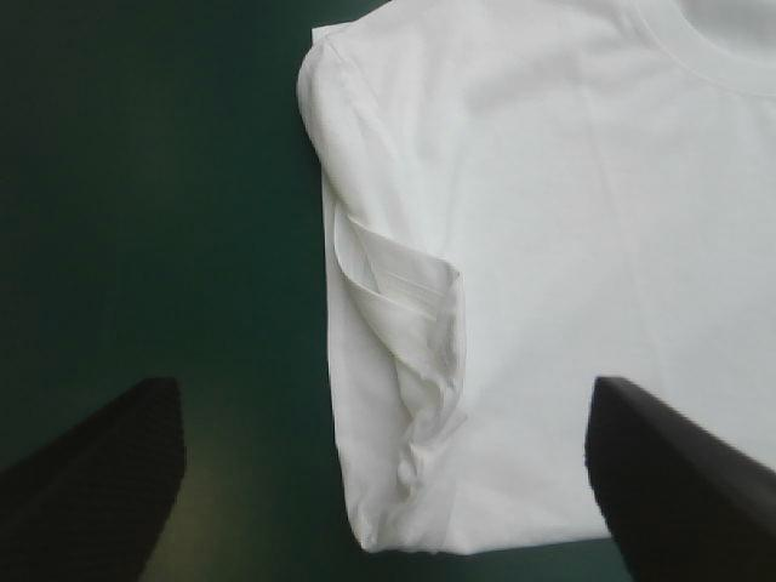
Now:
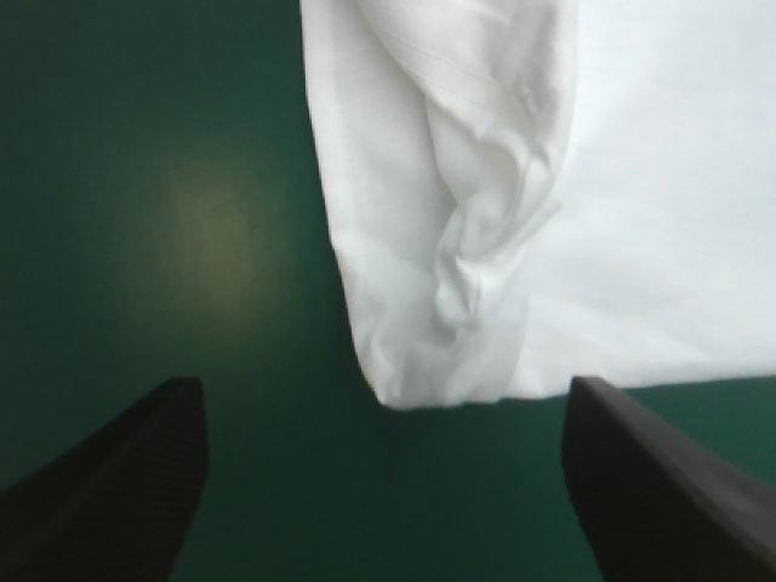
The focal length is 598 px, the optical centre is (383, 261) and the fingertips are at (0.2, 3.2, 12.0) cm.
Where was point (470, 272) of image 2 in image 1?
[417, 451]
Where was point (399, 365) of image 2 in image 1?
[375, 524]
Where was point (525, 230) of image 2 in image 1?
[447, 429]
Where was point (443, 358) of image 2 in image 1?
[402, 508]
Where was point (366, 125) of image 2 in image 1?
[361, 373]
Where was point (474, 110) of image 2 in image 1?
[420, 364]
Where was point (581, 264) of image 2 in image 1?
[486, 459]
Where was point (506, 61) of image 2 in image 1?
[434, 339]
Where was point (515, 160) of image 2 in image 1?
[439, 388]
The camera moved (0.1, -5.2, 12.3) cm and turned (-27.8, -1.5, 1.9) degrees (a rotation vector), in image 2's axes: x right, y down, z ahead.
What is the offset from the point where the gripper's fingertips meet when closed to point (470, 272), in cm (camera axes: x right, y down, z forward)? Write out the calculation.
Same point in image 1: (417, 451)
Lens distortion: small
With the camera's turn undone = (417, 451) rotated by (27.8, 1.5, -1.9) degrees = (433, 152)
Parallax in y = 152 - 272 = -120 px
Pixels from centre = 152 - 261 = -109 px
Depth = (focal length * move down - pixels from centre * move ahead) / parallax = (598 * (-5.2) - (-109) * 12.3) / (-120) = (-3109.6 - (-1340.7)) / (-120) = -1768.9 / (-120) = 14.7 cm
Right of the camera = (x - centre x) * depth / focal length = (470 - 383) * 14.7 / 598 = 2.1 cm
Down from the camera = (y - centre y) * depth / focal length = (272 - 261) * 14.7 / 598 = 0.3 cm
From the fingertips = (right, down, depth) - fingertips = (2.1, 0.3, 14.7) - (0.2, 3.2, 12.0) = (1.9, -2.9, 2.7) cm
Would the fingertips close on that exact spot? no
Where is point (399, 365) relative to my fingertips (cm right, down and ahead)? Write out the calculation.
Same point in image 1: (375, 524)
Lens distortion: small
With the camera's turn undone = (375, 524) rotated by (27.8, 1.5, -1.9) degrees = (394, 218)
Parallax in y = 218 - 365 = -147 px
Pixels from centre = 218 - 261 = -43 px
Depth = (focal length * move down - pixels from centre * move ahead) / parallax = (598 * (-5.2) - (-43) * 12.3) / (-147) = (-3109.6 - (-528.9)) / (-147) = -2580.7 / (-147) = 17.6 cm
Right of the camera = (x - centre x) * depth / focal length = (399 - 383) * 17.6 / 598 = 0.5 cm
Down from the camera = (y - centre y) * depth / focal length = (365 - 261) * 17.6 / 598 = 3.1 cm
From the fingertips = (right, down, depth) - fingertips = (0.5, 3.1, 17.6) - (0.2, 3.2, 12.0) = (0.3, -0.1, 5.6) cm
Would the fingertips close on that exact spot? no
